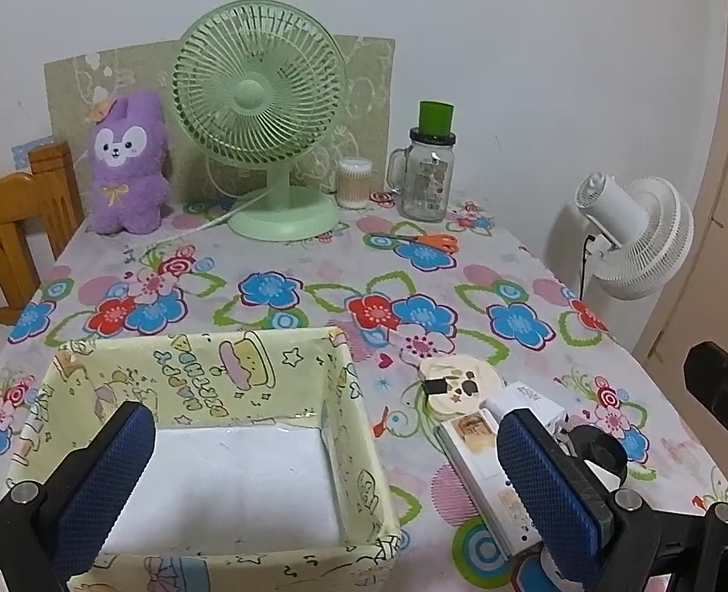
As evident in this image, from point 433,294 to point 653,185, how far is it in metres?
0.652

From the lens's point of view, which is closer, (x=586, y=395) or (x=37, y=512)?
(x=37, y=512)

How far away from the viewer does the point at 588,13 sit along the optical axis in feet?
2.036

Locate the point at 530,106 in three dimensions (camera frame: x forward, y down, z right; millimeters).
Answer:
(722, -374, 344)

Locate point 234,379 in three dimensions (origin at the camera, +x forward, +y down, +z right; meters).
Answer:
(0.265, 0.056, -0.086)

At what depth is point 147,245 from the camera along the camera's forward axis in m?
0.517

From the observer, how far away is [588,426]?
12.57 inches

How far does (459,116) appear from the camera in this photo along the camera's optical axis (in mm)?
701

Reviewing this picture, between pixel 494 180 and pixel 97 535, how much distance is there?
2.799 feet

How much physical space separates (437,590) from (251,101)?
1.558 feet

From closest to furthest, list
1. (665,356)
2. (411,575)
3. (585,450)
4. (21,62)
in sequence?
(411,575) → (585,450) → (21,62) → (665,356)

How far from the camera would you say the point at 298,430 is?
0.296m

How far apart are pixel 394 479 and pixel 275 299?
24.4 centimetres

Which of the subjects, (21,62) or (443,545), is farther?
(21,62)

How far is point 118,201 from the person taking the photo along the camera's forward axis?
51.5 cm

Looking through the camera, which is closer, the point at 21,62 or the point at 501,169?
the point at 21,62

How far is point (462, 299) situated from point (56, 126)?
68.6 centimetres

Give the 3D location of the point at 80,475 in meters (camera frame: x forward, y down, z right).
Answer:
(0.067, 0.039, -0.059)

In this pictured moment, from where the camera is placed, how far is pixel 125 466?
8.5cm

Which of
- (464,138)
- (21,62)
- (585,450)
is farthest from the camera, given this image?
(464,138)

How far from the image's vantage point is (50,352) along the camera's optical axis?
0.335m

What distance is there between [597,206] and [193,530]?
2.678 feet

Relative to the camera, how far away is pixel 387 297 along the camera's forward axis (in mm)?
467
